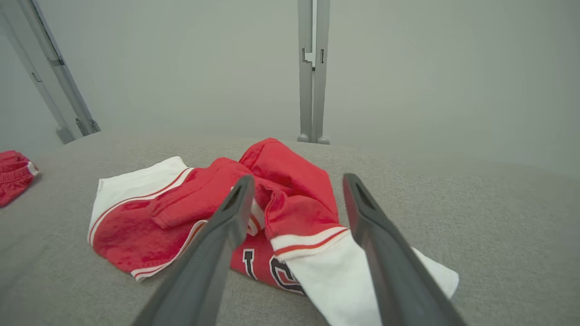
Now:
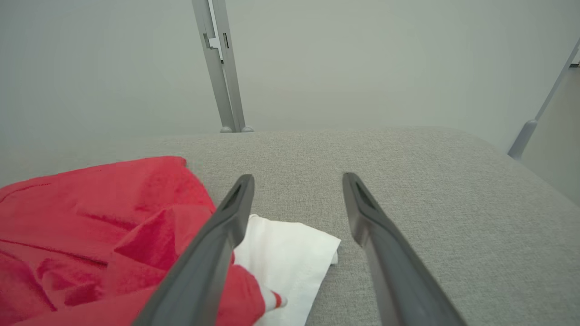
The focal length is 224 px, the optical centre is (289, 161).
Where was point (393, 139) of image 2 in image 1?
[497, 178]
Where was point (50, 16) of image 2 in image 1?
[176, 22]
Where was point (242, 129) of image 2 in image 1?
[318, 139]
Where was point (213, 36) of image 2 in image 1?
[310, 51]
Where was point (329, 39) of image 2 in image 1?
[427, 62]
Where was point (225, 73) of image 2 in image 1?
[314, 82]
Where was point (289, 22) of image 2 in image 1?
[388, 43]
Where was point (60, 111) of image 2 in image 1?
[167, 102]
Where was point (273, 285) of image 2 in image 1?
hidden
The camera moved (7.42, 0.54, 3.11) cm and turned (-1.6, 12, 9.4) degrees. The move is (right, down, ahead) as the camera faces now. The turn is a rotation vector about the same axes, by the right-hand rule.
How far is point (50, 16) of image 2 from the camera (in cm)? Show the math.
Match in image 1: (176, 22)
Lens distortion: too large to triangulate
Estimated depth ≈ 53.4 cm
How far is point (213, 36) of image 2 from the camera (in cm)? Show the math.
Match in image 1: (310, 51)
Lens distortion: small
With the camera's turn undone = (310, 51) rotated by (1.6, -12, -9.4) degrees = (244, 44)
Shift in x = 244 − 213 = 31 px
Pixels from centre = 244 − 289 = -45 px
Depth = (focal length × move right − pixels from centre × move ahead) ÷ shift = (224 × 7.42 − (-45) × 3.11) ÷ 31 = (1662.08 − (-139.95)) ÷ 31 = 1802.03 ÷ 31 = 58.1 cm
